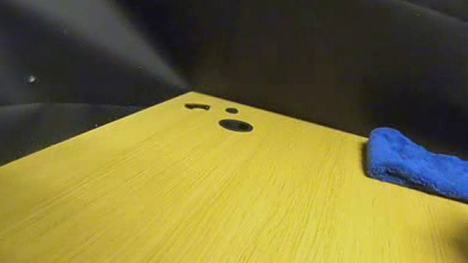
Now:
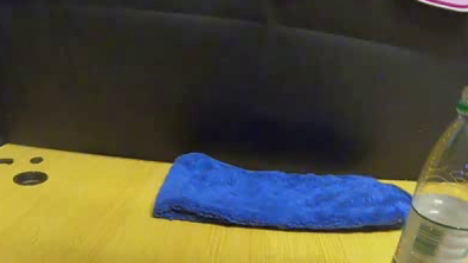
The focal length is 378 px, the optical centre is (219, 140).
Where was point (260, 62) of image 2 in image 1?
[467, 59]
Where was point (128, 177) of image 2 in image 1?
[326, 138]
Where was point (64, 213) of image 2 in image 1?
[286, 161]
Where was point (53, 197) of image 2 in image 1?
[268, 145]
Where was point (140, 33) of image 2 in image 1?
[372, 13]
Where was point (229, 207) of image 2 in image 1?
[433, 177]
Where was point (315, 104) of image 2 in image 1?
out of view
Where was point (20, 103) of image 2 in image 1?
[231, 55]
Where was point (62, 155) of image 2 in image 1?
[252, 110]
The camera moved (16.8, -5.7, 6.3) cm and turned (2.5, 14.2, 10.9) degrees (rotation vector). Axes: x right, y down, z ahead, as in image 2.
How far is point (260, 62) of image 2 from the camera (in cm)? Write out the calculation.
Same point in image 1: (467, 59)
Lens distortion: too large to triangulate
Depth by eye ~ 51.3 cm
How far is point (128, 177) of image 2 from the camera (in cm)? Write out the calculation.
Same point in image 1: (326, 138)
Lens distortion: too large to triangulate
Depth by eye ~ 57.1 cm
